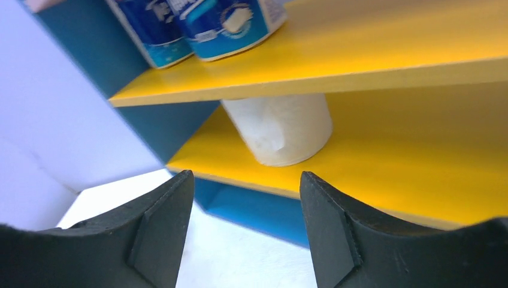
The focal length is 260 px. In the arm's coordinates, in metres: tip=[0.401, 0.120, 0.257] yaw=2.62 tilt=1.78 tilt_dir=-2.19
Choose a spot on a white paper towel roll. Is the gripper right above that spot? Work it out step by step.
White paper towel roll: pixel (283, 124)
Where the gripper would land: (304, 266)
Gap right in the image: about 0.016 m (measured parallel to the ground, though from here the point appears left of the landing spot)
Gap up in the image: about 0.118 m
Image right, in the arm's axes = (cos(yaw), sin(yaw)) = (cos(2.62), sin(2.62)) = (-0.867, 0.498)
Image up, in the arm's axes = (-sin(yaw), cos(yaw)) = (-0.498, -0.867)
Move = gap right * image right + gap up * image up = 0.016 * (-0.867, 0.498) + 0.118 * (-0.498, -0.867) = (-0.073, -0.094) m
Target = tip + move = (0.401, 0.120) + (-0.073, -0.094) = (0.328, 0.026) m
Length of the move = sqrt((-0.073)^2 + (-0.094)^2) = 0.119 m
Lined up (within 0.02 m)? 0.119 >= 0.02, so no
